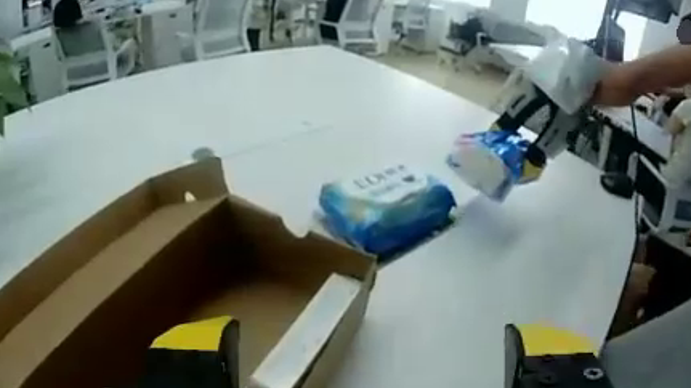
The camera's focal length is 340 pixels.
Question: Is it the blue tissue pack at pixel (387, 210) or the brown cardboard shoe box that's closer to the camera?
Answer: the brown cardboard shoe box

Question: In the real world, how wide is the blue tissue pack at pixel (387, 210)? Measure in millimetres.
Answer: around 96 millimetres

Question: The blue tissue pack at pixel (387, 210), length end to end? Measure in millimetres.
Answer: around 156 millimetres

